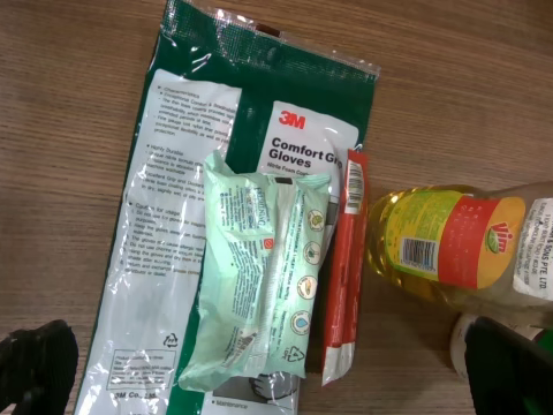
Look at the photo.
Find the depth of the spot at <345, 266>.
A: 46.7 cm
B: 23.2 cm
B
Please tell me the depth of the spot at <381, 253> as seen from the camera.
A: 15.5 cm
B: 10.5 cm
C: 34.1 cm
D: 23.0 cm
D
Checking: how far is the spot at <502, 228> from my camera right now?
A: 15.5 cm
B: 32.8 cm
A
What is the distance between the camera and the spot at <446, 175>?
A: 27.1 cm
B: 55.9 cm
A
